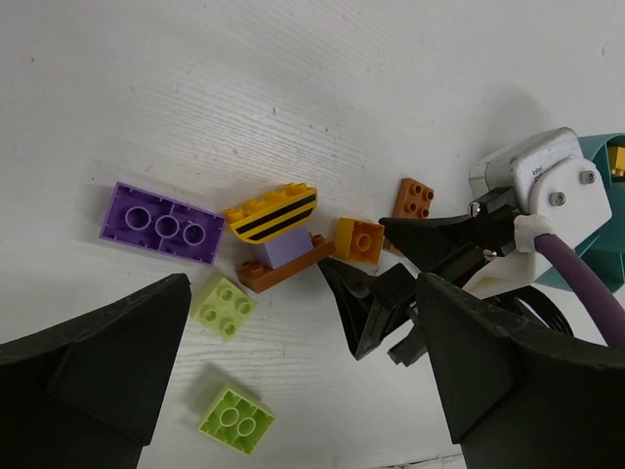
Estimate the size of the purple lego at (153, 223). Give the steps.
True span ~ 6.2 cm
Opposite edges: (109, 209), (217, 244)
Span in the image = sqrt((217 - 109)**2 + (244 - 209)**2) = 114 px
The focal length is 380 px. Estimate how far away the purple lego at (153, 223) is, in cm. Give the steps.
Depth = focal length * true span / span in the image = 380 * 6.2 / 114 = 20.7 cm
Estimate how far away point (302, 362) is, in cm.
30.1
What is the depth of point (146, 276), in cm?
23.5
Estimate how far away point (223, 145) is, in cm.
24.9
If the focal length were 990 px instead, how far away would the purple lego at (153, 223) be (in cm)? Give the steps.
Depth = focal length * true span / span in the image = 990 * 6.2 / 114 = 53.8 cm
